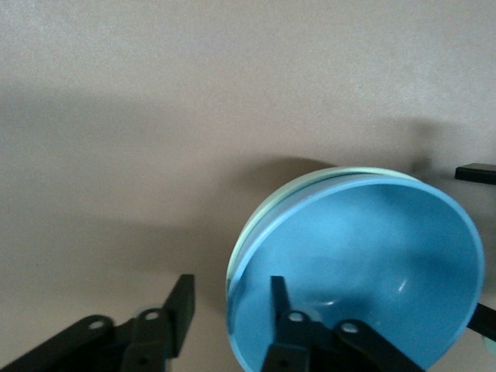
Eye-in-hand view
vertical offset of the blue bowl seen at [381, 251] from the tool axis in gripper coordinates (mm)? up: 20 millimetres
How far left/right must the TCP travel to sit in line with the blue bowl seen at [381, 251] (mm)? right: 94 millimetres
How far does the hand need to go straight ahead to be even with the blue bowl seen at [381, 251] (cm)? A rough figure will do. 3 centimetres
